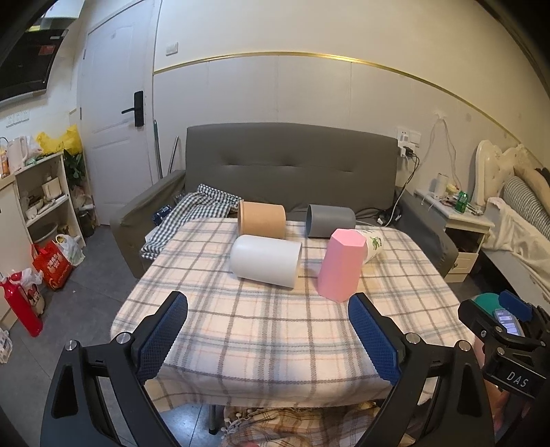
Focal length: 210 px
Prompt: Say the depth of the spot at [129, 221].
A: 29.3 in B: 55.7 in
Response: A: 29.3 in

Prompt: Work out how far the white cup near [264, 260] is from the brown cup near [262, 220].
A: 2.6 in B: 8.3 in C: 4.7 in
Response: C: 4.7 in

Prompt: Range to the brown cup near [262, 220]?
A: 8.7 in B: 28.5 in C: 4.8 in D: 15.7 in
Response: D: 15.7 in

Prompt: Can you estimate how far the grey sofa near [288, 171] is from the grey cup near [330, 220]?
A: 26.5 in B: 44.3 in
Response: A: 26.5 in

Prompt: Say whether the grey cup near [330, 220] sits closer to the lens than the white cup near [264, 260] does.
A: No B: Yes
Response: A: No

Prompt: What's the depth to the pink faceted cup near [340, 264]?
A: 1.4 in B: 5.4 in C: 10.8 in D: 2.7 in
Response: C: 10.8 in

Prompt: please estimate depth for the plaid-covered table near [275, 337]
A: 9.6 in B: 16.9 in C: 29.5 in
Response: A: 9.6 in

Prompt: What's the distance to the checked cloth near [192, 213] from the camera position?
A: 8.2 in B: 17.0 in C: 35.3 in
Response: C: 35.3 in

